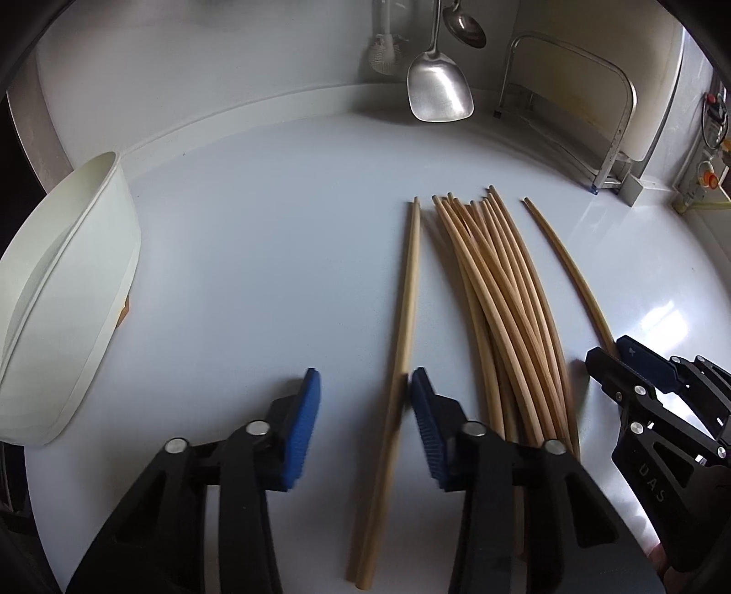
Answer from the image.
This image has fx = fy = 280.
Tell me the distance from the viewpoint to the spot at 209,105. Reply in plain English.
The spot at 209,105 is at a depth of 25.1 centimeters.
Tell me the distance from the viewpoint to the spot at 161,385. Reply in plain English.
The spot at 161,385 is at a depth of 12.2 centimeters.
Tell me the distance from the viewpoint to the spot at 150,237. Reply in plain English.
The spot at 150,237 is at a depth of 18.8 centimeters.
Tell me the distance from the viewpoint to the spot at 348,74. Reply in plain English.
The spot at 348,74 is at a depth of 27.8 centimeters.
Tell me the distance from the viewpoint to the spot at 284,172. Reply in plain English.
The spot at 284,172 is at a depth of 22.6 centimeters.
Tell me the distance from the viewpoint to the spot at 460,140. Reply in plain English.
The spot at 460,140 is at a depth of 26.8 centimeters.
